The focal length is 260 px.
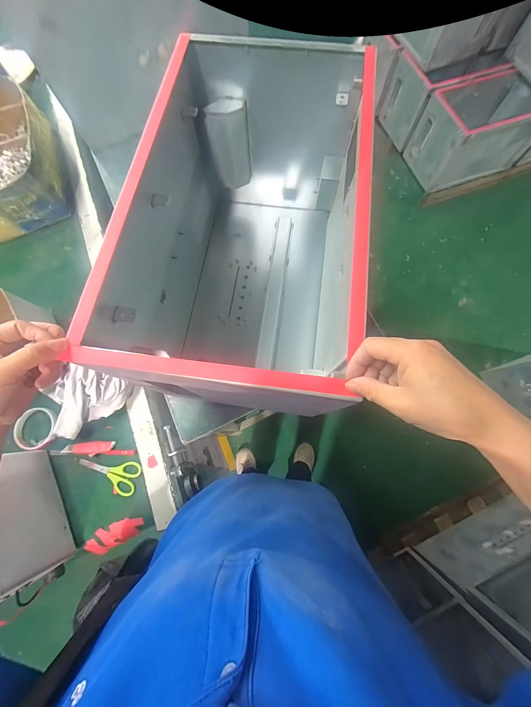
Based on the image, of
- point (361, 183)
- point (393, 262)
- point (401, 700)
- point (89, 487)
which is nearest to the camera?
point (401, 700)

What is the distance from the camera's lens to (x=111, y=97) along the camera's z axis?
2.150ft

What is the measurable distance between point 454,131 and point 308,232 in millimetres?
1186

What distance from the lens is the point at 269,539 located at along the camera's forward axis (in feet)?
0.875

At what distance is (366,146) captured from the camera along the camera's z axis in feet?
1.087

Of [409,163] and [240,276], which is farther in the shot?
[409,163]

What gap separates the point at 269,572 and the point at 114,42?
3.373ft

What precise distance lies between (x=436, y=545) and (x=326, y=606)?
1119 mm

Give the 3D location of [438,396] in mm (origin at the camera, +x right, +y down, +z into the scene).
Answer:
(117, 29, 176)

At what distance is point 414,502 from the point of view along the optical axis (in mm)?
1081

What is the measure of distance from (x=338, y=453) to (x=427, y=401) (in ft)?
3.717

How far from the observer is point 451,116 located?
1206 millimetres

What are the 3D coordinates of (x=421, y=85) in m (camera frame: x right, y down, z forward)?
(0.777, -1.339, 1.298)

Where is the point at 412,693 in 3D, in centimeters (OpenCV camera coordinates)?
(9.1, 21.0, 16.1)

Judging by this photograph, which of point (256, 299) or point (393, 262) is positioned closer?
point (256, 299)

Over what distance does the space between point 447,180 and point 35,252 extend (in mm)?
1843

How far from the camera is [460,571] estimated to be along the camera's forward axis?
2.674 feet

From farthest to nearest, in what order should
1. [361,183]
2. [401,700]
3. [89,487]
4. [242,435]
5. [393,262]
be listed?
[393,262]
[242,435]
[89,487]
[361,183]
[401,700]

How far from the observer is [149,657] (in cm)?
16.9

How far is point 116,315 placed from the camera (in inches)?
13.47

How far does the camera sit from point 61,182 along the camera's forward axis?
700 mm

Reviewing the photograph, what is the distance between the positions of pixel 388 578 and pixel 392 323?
1144 millimetres

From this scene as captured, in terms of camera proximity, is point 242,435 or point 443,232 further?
point 443,232
